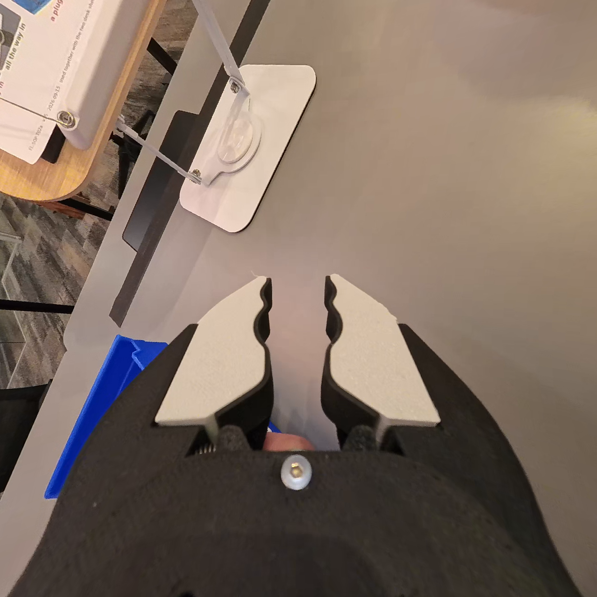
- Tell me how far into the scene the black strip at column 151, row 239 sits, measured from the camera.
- 43.1 cm
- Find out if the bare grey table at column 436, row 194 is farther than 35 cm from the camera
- No
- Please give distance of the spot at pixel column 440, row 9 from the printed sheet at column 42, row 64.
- 35.2 cm
